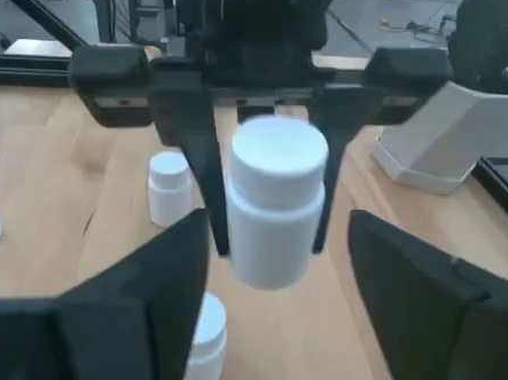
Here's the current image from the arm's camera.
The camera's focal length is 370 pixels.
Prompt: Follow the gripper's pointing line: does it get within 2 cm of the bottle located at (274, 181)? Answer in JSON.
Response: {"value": true}

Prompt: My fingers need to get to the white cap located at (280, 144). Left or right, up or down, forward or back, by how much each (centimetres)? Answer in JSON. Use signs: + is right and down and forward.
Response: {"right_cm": 0, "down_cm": -2, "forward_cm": 4}

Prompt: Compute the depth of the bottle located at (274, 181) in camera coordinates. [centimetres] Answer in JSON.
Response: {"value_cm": 13}

